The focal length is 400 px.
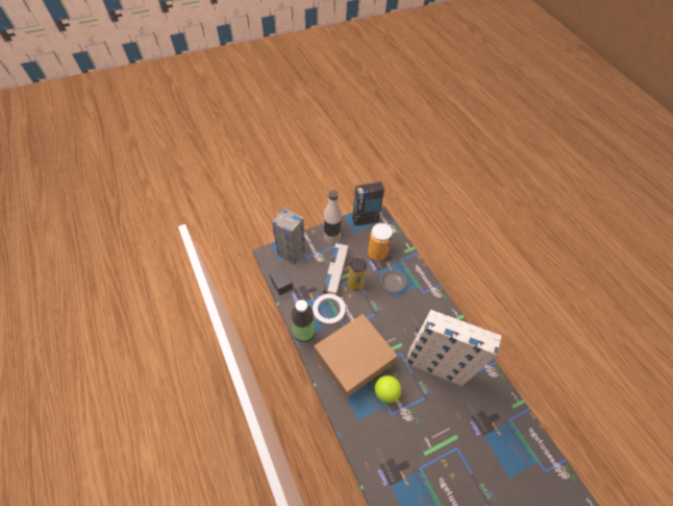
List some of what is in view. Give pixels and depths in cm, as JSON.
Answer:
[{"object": "can", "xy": [356, 273], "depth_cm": 124.0}, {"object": "box", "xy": [354, 355], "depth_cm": 113.8}, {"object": "block", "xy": [281, 281], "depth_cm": 129.6}]

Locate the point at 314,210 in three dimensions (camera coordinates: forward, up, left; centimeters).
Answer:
(250.2, 26.6, 14.3)

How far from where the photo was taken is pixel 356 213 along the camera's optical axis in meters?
1.430

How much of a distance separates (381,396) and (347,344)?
174mm

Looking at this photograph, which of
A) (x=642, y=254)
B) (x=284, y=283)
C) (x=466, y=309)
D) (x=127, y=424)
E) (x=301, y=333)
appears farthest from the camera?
(x=642, y=254)

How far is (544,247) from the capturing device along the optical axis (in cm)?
239.0

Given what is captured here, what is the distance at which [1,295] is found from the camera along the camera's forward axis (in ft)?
6.886

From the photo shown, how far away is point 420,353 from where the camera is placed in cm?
110.5

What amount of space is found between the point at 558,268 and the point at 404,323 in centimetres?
146.8

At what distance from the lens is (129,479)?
162.7 centimetres

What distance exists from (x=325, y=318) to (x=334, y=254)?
239mm

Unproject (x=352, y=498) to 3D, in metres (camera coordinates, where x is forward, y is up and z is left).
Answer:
(1.628, -1.040, -0.069)

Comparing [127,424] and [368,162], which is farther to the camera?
[368,162]

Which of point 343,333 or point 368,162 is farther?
point 368,162

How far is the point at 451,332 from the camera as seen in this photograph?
972mm

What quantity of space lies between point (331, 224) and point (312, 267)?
0.165m

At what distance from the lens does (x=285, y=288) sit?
51.31 inches

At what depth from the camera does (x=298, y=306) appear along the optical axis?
108.4cm
